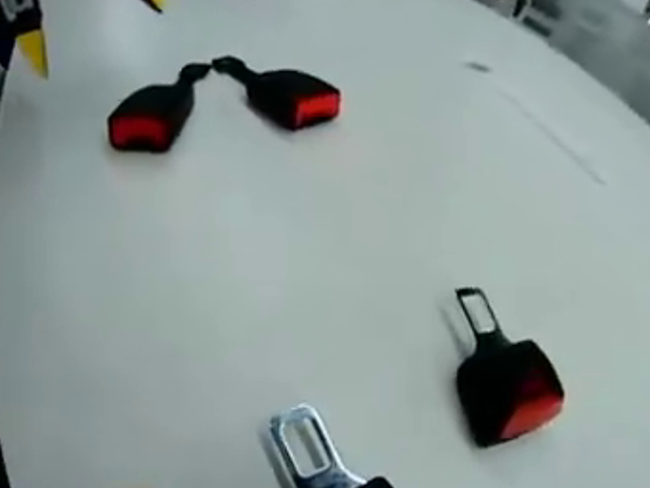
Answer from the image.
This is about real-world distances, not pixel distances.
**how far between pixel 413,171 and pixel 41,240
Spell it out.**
two hundred sixty-nine millimetres

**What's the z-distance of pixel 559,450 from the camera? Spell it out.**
one hundred eighty millimetres

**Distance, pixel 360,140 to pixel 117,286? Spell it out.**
two hundred eighteen millimetres

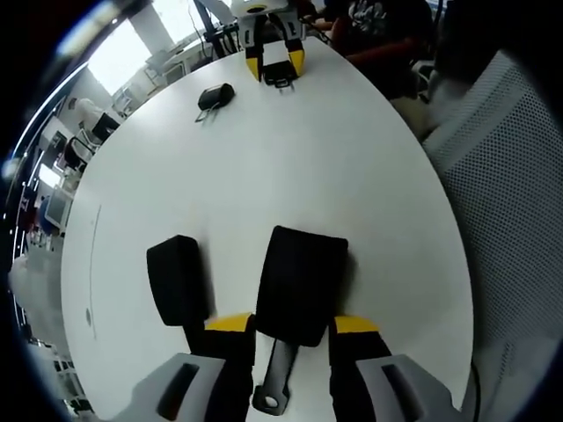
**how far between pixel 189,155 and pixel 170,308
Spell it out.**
one hundred eighty millimetres

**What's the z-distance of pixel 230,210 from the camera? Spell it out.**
one hundred sixty-three millimetres

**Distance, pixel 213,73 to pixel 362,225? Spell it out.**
four hundred forty-three millimetres

